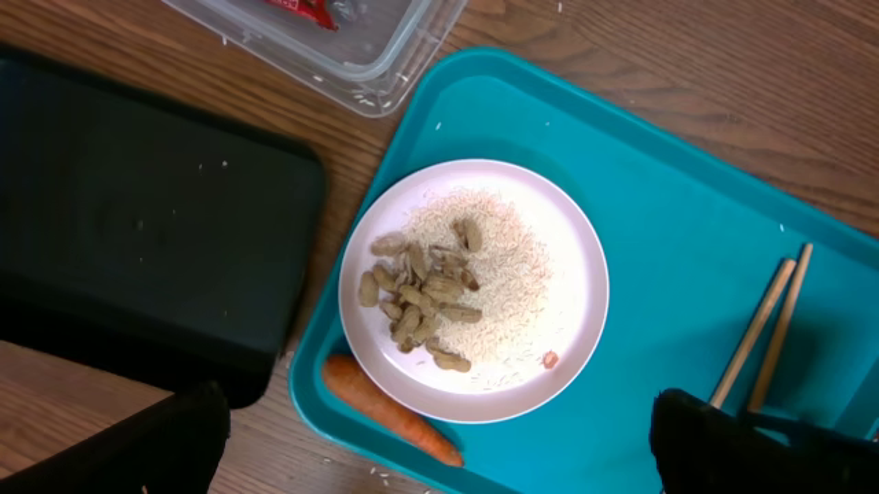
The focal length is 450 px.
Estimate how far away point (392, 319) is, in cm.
31.9
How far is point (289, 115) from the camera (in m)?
0.315
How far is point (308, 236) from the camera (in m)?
0.319
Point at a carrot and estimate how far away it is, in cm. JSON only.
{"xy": [349, 383], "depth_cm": 31.2}
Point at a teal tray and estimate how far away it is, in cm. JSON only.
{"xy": [701, 228], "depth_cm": 32.2}
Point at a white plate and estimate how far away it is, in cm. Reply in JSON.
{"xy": [431, 390], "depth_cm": 33.1}
